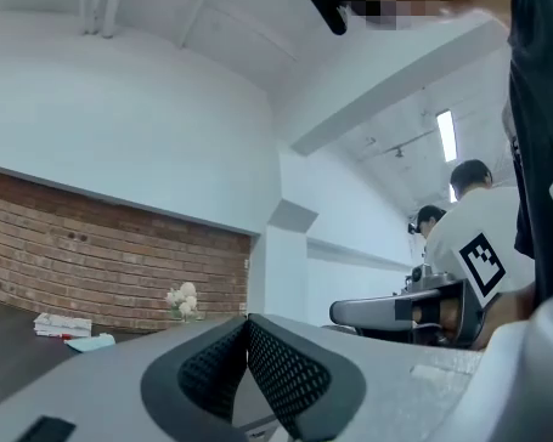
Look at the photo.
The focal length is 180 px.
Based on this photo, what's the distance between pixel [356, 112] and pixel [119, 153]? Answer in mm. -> 1537
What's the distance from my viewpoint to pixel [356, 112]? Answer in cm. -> 117.5
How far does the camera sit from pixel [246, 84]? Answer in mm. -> 1663
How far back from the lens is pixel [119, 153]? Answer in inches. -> 29.7
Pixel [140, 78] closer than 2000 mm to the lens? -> yep
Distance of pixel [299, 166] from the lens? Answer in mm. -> 1431
